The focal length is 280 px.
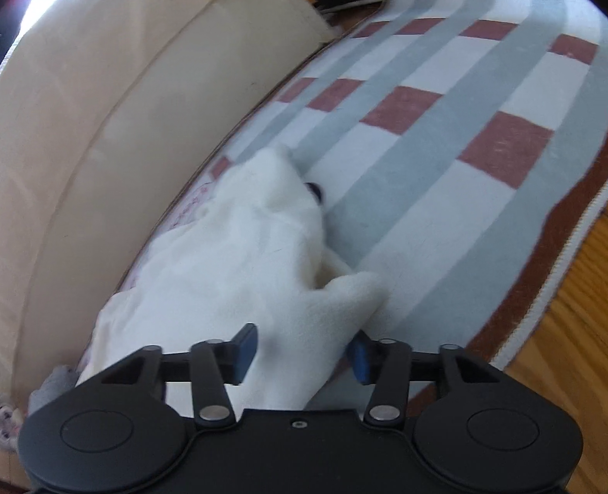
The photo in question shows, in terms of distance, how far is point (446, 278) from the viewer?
0.130m

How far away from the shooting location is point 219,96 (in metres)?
0.480

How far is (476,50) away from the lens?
19.2 centimetres

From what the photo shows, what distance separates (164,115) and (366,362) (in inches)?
21.29

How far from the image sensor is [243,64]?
0.468m

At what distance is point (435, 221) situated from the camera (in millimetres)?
149

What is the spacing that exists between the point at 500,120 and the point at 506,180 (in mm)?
56

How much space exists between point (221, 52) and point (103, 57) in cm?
24.7

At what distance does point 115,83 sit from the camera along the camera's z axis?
1.318ft

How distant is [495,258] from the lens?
11.7 cm

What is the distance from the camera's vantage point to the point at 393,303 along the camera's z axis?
144 millimetres

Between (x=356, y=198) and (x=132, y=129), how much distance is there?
1.552 ft

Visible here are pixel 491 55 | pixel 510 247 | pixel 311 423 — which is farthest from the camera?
pixel 491 55

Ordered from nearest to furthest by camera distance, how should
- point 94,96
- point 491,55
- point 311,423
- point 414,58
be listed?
point 311,423, point 491,55, point 414,58, point 94,96

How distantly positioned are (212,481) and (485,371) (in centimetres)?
7.8

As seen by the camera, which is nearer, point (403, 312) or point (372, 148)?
point (403, 312)

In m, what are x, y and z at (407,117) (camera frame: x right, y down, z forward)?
(0.083, -0.106, 0.206)

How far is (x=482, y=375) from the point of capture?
0.223 feet

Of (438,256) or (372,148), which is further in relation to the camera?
(372,148)

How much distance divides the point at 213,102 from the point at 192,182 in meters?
0.162

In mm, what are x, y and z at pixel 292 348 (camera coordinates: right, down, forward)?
(-5, 47, 127)

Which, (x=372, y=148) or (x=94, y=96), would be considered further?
(x=94, y=96)

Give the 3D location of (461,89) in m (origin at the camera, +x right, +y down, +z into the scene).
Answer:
(0.127, -0.130, 0.183)
